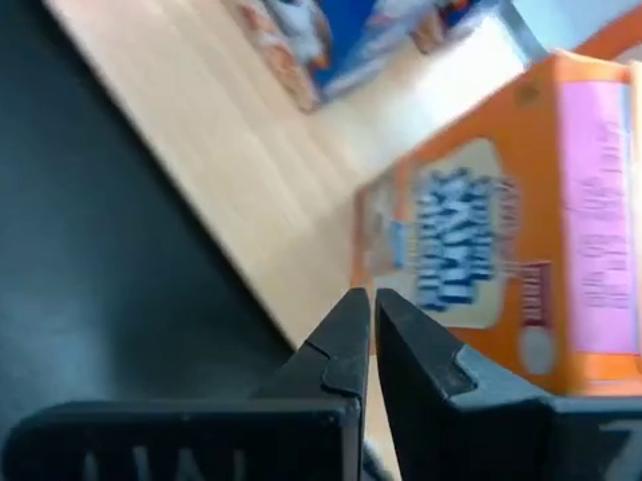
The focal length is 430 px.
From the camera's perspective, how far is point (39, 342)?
7.80 inches

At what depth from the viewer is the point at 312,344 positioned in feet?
0.248

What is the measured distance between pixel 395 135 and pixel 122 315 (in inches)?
6.18

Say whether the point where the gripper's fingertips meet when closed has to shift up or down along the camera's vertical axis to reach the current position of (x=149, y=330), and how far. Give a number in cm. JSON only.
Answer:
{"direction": "down", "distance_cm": 2.5}

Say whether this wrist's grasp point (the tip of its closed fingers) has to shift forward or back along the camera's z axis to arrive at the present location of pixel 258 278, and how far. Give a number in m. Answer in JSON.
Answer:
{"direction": "forward", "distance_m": 0.078}

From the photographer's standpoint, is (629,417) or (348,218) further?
(348,218)

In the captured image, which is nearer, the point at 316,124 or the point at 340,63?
the point at 340,63

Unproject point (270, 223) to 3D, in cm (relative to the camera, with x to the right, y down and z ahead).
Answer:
(-2.2, -0.7, 19.1)

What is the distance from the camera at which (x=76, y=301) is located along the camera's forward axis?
204mm

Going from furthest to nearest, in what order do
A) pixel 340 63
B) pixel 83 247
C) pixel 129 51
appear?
pixel 83 247 → pixel 129 51 → pixel 340 63

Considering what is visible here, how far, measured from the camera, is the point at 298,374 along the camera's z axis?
0.065m

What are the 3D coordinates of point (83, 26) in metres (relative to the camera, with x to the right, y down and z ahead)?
(-0.097, -0.088, 0.181)

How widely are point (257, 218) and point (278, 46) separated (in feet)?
0.240

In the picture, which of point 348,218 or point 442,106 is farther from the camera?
point 442,106

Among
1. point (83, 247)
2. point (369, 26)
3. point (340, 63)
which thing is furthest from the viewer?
point (83, 247)

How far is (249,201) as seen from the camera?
19.0cm

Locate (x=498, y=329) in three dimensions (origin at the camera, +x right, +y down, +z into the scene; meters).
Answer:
(0.042, 0.021, 0.100)

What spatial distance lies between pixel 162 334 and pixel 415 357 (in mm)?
171

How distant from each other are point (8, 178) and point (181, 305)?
0.097 metres

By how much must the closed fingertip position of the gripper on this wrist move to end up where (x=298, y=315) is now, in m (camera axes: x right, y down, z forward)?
(-0.024, 0.015, 0.080)

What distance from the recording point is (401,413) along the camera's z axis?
0.262 feet

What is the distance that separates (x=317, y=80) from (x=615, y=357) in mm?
142

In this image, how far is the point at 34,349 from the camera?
0.197 m

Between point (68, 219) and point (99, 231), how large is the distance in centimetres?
1.4

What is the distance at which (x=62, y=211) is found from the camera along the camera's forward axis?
0.209 meters

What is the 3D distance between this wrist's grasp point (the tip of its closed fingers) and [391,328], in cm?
2.4

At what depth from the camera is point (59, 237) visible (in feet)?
0.678
